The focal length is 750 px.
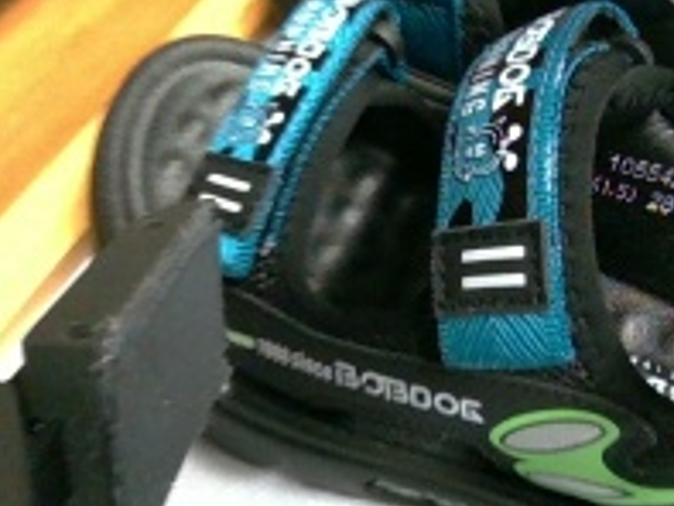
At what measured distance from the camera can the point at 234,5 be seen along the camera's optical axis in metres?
0.225

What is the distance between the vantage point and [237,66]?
0.584 ft

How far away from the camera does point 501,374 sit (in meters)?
0.110

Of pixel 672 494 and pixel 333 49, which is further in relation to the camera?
pixel 333 49

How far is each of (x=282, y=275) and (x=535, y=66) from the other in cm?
5.6

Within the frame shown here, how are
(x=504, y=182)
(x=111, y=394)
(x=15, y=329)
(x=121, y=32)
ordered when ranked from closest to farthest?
(x=111, y=394), (x=504, y=182), (x=15, y=329), (x=121, y=32)

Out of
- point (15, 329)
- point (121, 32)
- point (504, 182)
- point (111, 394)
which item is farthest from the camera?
point (121, 32)

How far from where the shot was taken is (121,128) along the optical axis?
168 millimetres

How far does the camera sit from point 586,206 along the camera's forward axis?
10.4 cm

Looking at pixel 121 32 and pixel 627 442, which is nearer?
pixel 627 442

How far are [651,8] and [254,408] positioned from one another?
0.110 metres

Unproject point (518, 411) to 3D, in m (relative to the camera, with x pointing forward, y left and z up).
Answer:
(0.113, -0.028, -0.024)

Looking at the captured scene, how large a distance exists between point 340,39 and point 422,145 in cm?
3.0

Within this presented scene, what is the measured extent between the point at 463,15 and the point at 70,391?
0.125 meters

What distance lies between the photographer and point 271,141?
0.135 meters

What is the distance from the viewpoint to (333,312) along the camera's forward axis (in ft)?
0.427

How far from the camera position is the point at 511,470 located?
0.427 ft

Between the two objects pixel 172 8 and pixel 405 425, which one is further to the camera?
pixel 172 8

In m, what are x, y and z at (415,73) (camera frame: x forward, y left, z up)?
(0.164, -0.018, 0.041)

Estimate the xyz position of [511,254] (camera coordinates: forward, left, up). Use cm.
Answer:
(10.4, -2.5, 0.0)

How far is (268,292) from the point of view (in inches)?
5.24

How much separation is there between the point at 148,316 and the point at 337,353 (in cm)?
5.5

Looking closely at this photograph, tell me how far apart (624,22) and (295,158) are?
0.209ft
